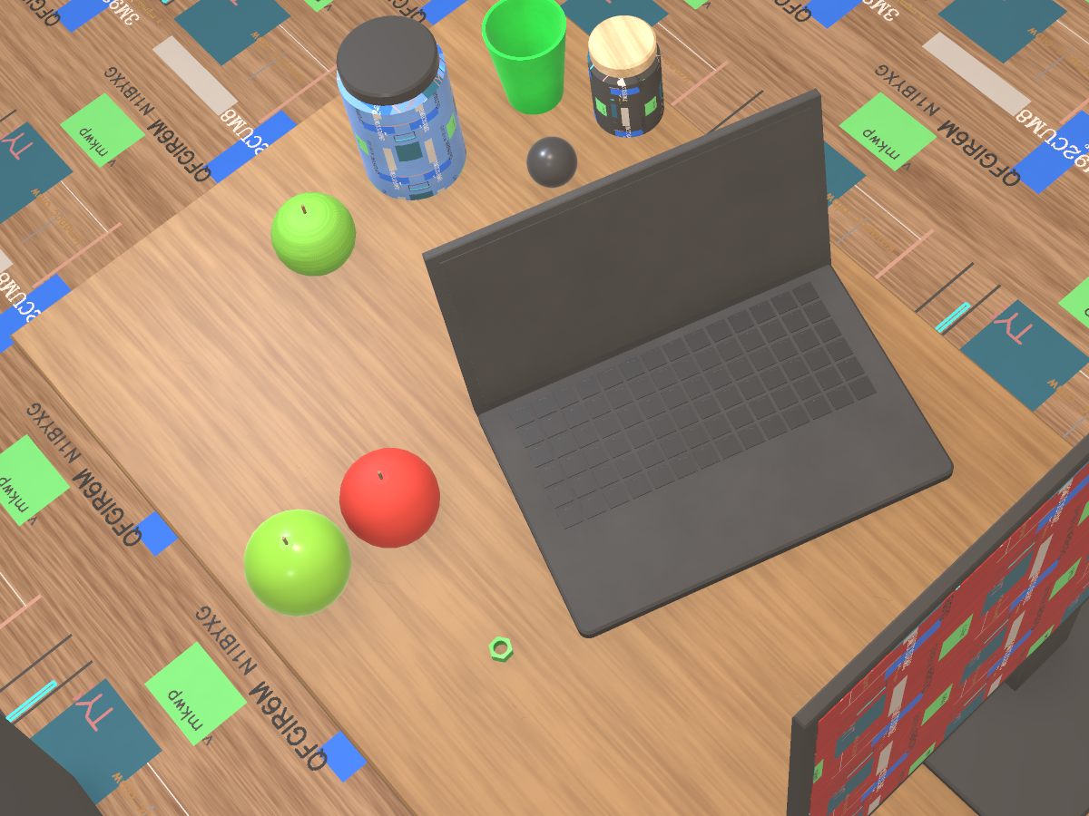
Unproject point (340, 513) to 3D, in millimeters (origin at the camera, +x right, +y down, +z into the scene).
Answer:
(-158, 82, 1418)

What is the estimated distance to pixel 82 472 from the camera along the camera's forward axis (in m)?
2.35

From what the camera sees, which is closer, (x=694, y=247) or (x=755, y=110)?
(x=694, y=247)

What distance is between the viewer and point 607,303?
1391mm

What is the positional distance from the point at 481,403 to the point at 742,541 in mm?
231

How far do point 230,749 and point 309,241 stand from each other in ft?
2.92

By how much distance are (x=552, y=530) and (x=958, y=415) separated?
0.33 m

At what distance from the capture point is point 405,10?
2.65 m

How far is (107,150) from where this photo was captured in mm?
2582

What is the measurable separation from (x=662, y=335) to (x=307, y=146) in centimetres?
37.0

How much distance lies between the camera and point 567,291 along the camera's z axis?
136.4 cm

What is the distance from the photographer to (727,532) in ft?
4.48

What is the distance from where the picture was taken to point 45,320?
1.53m

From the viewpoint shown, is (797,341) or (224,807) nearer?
(797,341)

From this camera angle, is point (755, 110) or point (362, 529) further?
point (755, 110)

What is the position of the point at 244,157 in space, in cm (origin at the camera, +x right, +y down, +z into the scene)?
(-41.9, -35.0, 255.3)

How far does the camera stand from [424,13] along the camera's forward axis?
263.9 cm
